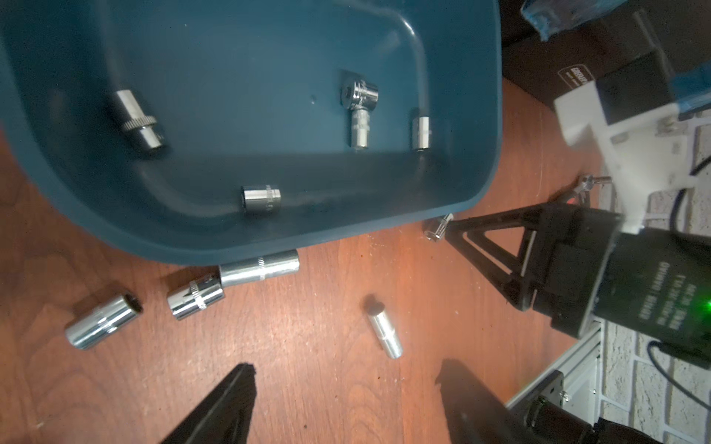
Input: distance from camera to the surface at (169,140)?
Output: 14 cm
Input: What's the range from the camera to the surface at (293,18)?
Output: 17 cm
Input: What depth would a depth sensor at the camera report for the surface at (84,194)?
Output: 8 cm
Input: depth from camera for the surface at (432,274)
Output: 26 cm
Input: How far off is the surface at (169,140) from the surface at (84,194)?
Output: 7 cm
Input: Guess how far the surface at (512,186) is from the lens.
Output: 33 cm
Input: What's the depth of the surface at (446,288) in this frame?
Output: 27 cm
